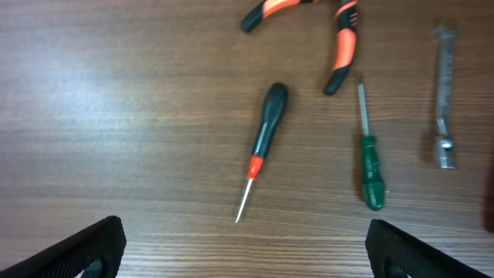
Determine whether the green screwdriver near [374, 190] is within 40cm of the end-effector fingertips.
A) No
B) Yes
-> B)
Where does the small wrench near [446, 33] sit laterally compared with the fingertips?
A) left 20.0cm
B) right 20.0cm
-> B)
Determine the axial distance between the fingertips and the orange-and-black tool handle near [347, 14].
A) 19.5cm
B) 33.2cm
C) 56.4cm
-> A)
What's the offset between my fingertips and the black-and-red screwdriver near [276, 96], per axis of my own frame?
A) right 3.0cm; up 0.7cm; forward 16.5cm
B) left 3.0cm; up 0.7cm; forward 16.5cm
-> A)
Camera-to-small wrench range?
A) 13.7cm
B) 4.2cm
C) 7.6cm
D) 24.7cm
-> D)
The orange-and-black tool handle near [347, 14], left of the hand or right of it?
A) right
B) left
-> A)
Vertical misalignment, gripper frame, to the small wrench: how much and which way?
A) up 6.3cm
B) down 6.3cm
-> A)
